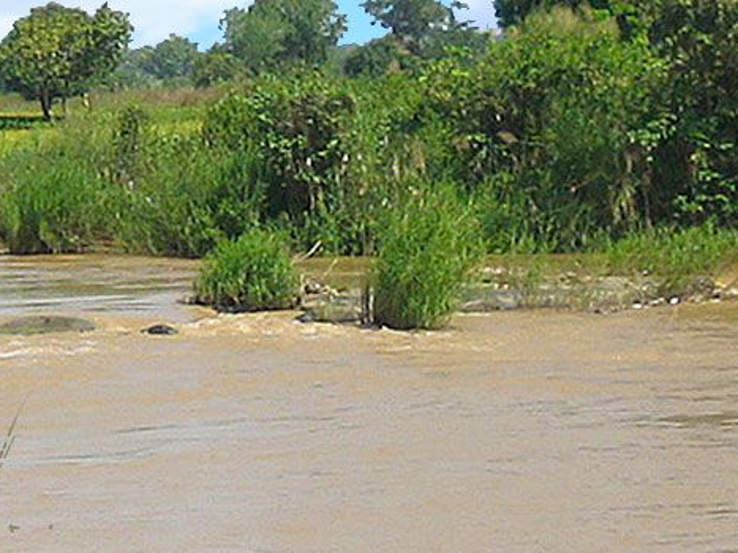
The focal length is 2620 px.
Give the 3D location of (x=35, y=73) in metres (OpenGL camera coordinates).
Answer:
(-8.13, 4.96, -63.68)

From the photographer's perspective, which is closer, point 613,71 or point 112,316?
point 112,316

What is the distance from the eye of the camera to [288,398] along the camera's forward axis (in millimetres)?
16011

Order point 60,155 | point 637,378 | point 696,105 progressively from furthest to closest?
point 60,155 → point 696,105 → point 637,378

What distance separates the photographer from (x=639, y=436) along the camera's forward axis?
14.1 meters

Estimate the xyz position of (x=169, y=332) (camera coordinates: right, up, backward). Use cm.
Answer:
(-153, -43, -2013)

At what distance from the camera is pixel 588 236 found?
2958 centimetres

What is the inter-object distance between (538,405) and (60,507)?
465cm

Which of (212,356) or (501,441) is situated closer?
(501,441)

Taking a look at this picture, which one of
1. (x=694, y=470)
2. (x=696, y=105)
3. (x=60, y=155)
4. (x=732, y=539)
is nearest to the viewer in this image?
(x=732, y=539)

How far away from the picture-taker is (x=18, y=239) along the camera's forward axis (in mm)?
34764

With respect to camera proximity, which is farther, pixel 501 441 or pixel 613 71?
pixel 613 71

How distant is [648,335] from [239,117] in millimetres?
12147

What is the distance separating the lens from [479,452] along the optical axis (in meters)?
13.5

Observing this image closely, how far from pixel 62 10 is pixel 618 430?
53842mm

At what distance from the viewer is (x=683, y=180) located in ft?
97.3

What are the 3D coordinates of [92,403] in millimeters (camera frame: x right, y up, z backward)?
(-1656, -762, -15645)

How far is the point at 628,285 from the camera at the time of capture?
23764mm

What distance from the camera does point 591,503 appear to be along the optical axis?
1173 centimetres

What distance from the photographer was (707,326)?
2108 cm

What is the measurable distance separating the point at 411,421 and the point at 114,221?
62.5ft

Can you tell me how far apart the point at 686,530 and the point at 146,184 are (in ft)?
74.1

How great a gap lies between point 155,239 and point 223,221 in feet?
5.72
